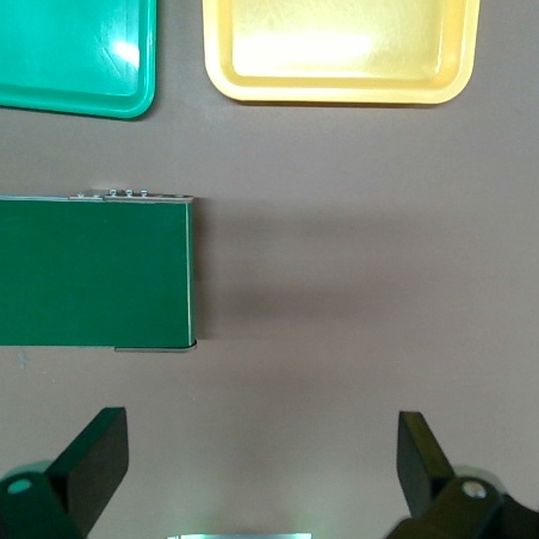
From the wrist camera view, is the yellow tray seen at <364, 35> on the gripper's left side? True or false?
Answer: False.
Along the approach direction, how far must the gripper still advance to reach the yellow tray seen at <364, 35>?
Answer: 33.3 cm.
how far up or down should you move the gripper, in its own frame, to line up on the yellow tray seen at <364, 35>?
Answer: Up 24.6 cm.
